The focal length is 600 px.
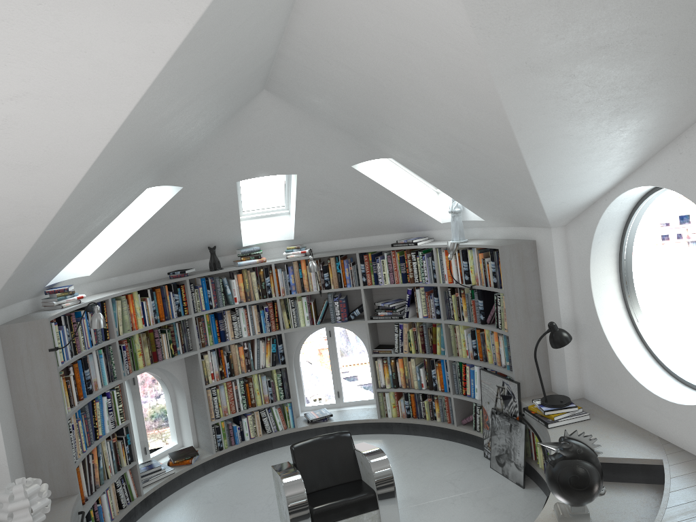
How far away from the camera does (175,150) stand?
405 cm

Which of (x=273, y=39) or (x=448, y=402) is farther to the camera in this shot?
(x=448, y=402)

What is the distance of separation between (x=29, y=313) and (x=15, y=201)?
252cm

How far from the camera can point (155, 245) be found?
5.85m

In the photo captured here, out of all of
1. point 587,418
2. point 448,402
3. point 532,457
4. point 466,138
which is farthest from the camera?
point 448,402

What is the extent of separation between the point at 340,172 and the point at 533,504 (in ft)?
10.7

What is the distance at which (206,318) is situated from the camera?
6.34m

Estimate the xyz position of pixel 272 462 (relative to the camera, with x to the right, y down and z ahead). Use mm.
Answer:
(-793, 2297, 6302)

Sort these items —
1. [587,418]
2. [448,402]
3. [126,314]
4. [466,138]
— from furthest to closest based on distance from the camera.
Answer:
[448,402], [126,314], [587,418], [466,138]

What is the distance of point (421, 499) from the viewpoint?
16.9 ft

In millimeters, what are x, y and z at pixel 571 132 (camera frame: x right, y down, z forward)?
(1214, -602, 3276)

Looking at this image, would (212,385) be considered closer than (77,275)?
No

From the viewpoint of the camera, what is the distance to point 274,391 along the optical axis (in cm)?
665

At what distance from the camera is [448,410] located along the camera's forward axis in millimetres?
6249

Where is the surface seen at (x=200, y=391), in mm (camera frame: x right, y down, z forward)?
(-1545, 1556, 6297)

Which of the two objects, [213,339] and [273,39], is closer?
[273,39]

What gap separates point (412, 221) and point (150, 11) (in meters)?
4.70

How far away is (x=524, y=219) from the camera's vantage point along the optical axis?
513cm

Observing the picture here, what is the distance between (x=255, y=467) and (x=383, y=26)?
5027 millimetres

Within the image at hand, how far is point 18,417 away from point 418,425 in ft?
12.5

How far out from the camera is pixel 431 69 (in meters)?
2.79

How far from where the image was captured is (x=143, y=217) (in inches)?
209

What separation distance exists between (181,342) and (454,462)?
2.95m
